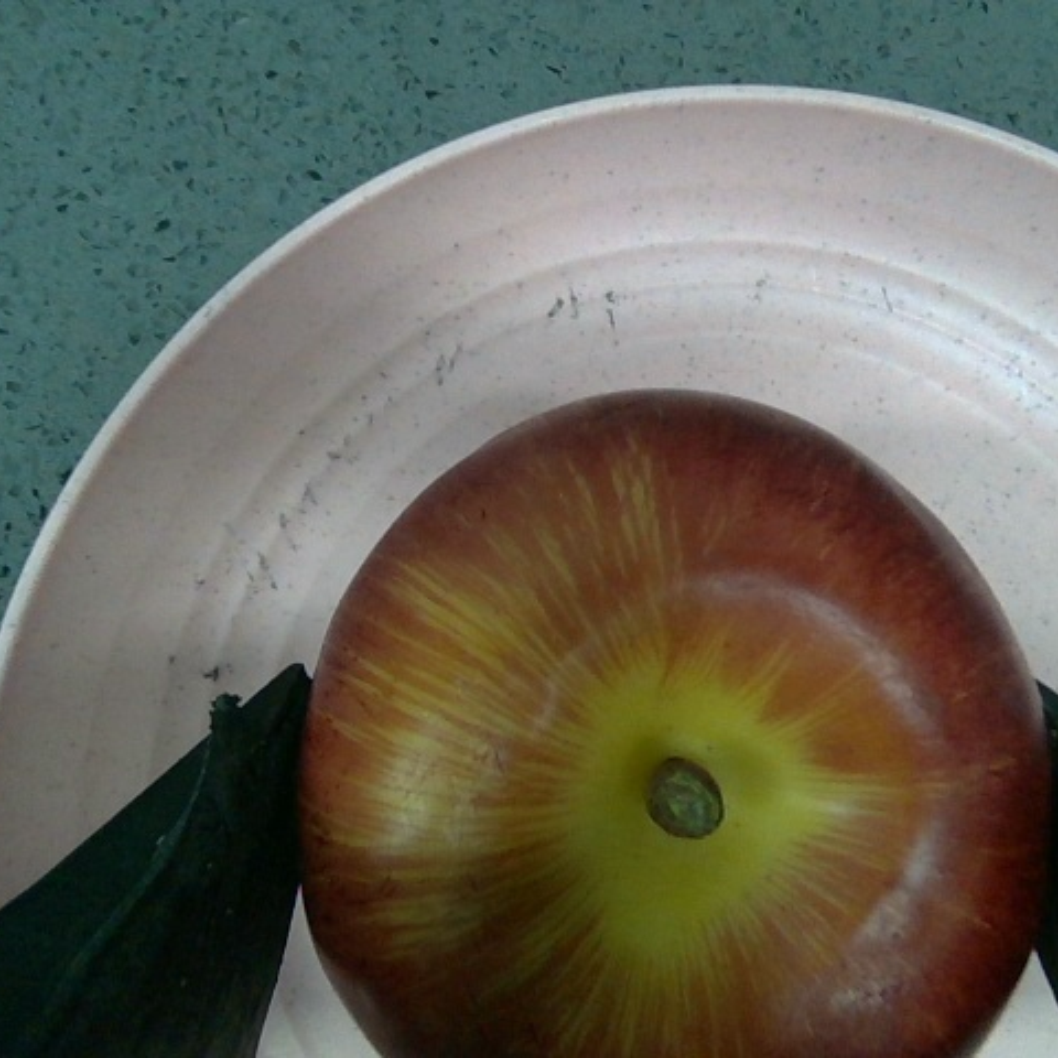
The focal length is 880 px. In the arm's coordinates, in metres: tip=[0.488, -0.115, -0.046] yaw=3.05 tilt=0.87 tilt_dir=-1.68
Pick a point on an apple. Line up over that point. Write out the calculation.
Apple: at (673, 765)
Spot straight below the gripper: (656, 701)
Error right in the image ~ -0.002 m
Error up in the image ~ -0.010 m
Image right, in the arm's axes = (cos(yaw), sin(yaw)) = (cos(3.05), sin(3.05)) = (-0.996, 0.091)
Image up, in the arm's axes = (-sin(yaw), cos(yaw)) = (-0.091, -0.996)
Move = error right * image right + error up * image up = -0.002 * (-0.996, 0.091) + (-0.010) * (-0.091, -0.996) = (0.003, 0.010) m
Goal = tip + move = (0.488, -0.115) + (0.003, 0.010) = (0.491, -0.105) m
Length of the move = sqrt(0.003**2 + 0.010**2) = 0.010 m
Lined up to begin with (within 0.02 m)? 0.010 < 0.02, so yes
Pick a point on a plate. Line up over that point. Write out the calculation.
Plate: at (909, 276)
Spot straight below the gripper: (656, 701)
Error right in the image ~ 0.050 m
Error up in the image ~ 0.080 m
Image right, in the arm's axes = (cos(yaw), sin(yaw)) = (cos(3.05), sin(3.05)) = (-0.996, 0.091)
Image up, in the arm's axes = (-sin(yaw), cos(yaw)) = (-0.091, -0.996)
Move = error right * image right + error up * image up = 0.050 * (-0.996, 0.091) + 0.080 * (-0.091, -0.996) = (-0.057, -0.075) m
Goal = tip + move = (0.488, -0.115) + (-0.057, -0.075) = (0.431, -0.190) m
Length of the move = sqrt((-0.057)**2 + (-0.075)**2) = 0.094 m
Lined up to begin with (within 0.02 m)? 0.094 >= 0.02, so no
